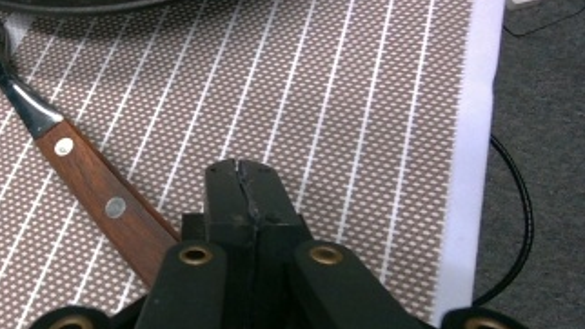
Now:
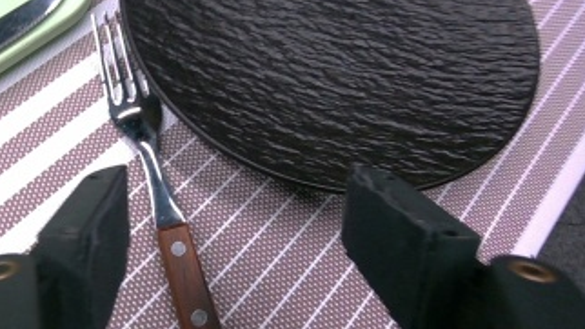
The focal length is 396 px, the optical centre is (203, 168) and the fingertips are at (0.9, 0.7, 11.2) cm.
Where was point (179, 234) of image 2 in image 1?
[59, 132]
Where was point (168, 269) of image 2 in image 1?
[63, 174]
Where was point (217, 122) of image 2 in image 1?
out of view
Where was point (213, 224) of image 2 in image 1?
[106, 112]
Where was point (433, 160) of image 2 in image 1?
out of view
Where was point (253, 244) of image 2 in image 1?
[162, 110]
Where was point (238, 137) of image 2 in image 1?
out of view
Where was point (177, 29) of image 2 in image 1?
out of view
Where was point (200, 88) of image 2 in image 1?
out of view
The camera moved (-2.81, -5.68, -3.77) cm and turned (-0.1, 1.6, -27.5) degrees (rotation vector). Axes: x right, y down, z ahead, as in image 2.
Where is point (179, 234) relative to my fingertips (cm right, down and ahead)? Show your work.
In image 1: (59, 132)
Lens distortion: small
Corrected for the turn = (59, 132) rotated by (0.1, -1.6, 27.5) degrees = (80, 65)
Parallax in y = 65 - 234 = -169 px
Pixels from centre = 65 - 168 = -103 px
Depth = (focal length × move down - pixels from centre × move ahead) / parallax = (396 × (-5.68) - (-103) × (-3.77)) / (-169) = (-2249.28 - 388.31) / (-169) = -2637.59 / (-169) = 15.6 cm
Right of the camera = (x - centre x) × depth / focal length = (179 - 203) × 15.6 / 396 = -0.9 cm
Down from the camera = (y - centre y) × depth / focal length = (234 - 168) × 15.6 / 396 = 2.6 cm
From the fingertips = (right, down, depth) - fingertips = (-0.9, 2.6, 15.6) - (0.9, 0.7, 11.2) = (-1.8, 1.9, 4.4) cm
Would the fingertips close on that exact spot? no
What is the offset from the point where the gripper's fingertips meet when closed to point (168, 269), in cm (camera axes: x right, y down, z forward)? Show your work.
In image 1: (63, 174)
Lens distortion: small
Corrected for the turn = (63, 174) rotated by (0.1, -1.6, 27.5) degrees = (64, 105)
Parallax in y = 105 - 269 = -164 px
Pixels from centre = 105 - 168 = -63 px
Depth = (focal length × move down - pixels from centre × move ahead) / parallax = (396 × (-5.68) - (-63) × (-3.77)) / (-164) = (-2249.28 - 237.51) / (-164) = -2486.79 / (-164) = 15.2 cm
Right of the camera = (x - centre x) × depth / focal length = (168 - 203) × 15.2 / 396 = -1.3 cm
Down from the camera = (y - centre y) × depth / focal length = (269 - 168) × 15.2 / 396 = 3.9 cm
From the fingertips = (right, down, depth) - fingertips = (-1.3, 3.9, 15.2) - (0.9, 0.7, 11.2) = (-2.2, 3.2, 4.0) cm
Would the fingertips close on that exact spot? no
